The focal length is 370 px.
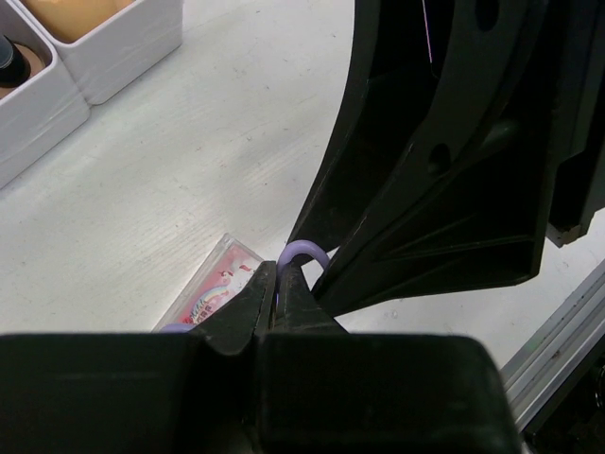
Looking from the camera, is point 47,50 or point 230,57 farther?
point 230,57

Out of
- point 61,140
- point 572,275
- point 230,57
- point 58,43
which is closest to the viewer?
point 58,43

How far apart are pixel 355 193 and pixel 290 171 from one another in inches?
6.20

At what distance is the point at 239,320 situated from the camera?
0.09 metres

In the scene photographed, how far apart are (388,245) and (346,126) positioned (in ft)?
0.15

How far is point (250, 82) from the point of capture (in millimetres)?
302

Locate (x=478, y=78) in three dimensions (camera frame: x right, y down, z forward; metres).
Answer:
(0.038, -0.031, 0.076)

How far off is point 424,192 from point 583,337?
1.188 ft

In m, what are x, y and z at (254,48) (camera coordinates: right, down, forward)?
(-0.034, -0.151, 0.307)

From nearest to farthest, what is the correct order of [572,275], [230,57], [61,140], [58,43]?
[58,43]
[61,140]
[230,57]
[572,275]

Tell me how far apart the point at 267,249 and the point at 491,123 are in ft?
0.72

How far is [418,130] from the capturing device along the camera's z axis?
0.320ft

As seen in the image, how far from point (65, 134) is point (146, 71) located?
0.249 feet

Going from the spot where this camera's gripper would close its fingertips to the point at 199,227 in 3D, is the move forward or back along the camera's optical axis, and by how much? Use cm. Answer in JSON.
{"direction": "forward", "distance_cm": 12.6}

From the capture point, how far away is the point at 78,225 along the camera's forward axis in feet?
0.84

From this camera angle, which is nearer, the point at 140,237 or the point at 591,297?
the point at 140,237

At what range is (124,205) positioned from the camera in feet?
0.87

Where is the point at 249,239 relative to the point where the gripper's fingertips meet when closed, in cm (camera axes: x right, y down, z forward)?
(-3.0, -1.0, 13.4)

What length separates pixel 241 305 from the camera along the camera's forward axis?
0.10 meters

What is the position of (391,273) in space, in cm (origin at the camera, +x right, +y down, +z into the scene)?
(3.4, 1.5, 13.2)

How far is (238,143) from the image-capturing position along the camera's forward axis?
29.2 cm

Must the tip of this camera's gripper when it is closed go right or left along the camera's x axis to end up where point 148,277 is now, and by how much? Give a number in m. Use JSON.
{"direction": "left", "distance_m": 0.098}

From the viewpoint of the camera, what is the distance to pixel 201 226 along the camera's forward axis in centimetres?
27.6

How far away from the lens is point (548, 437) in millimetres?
317

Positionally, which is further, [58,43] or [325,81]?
[325,81]

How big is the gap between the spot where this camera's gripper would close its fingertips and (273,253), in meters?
0.14

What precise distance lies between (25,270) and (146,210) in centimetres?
8.6
